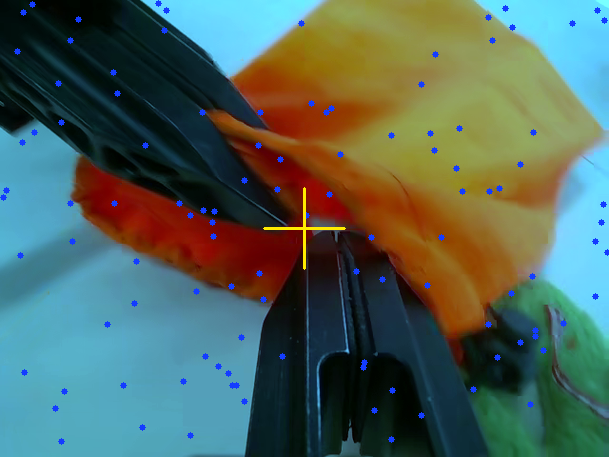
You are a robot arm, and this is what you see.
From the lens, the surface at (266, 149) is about 3 inches away.
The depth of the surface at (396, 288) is 3 inches.
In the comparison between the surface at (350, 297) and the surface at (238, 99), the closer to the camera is the surface at (350, 297).
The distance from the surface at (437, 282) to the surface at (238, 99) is 3 inches.
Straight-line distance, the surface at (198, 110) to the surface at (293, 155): 1 inch.
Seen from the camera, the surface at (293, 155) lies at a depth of 3 inches.
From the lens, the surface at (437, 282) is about 3 inches away.
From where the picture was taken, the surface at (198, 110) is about 3 inches away.
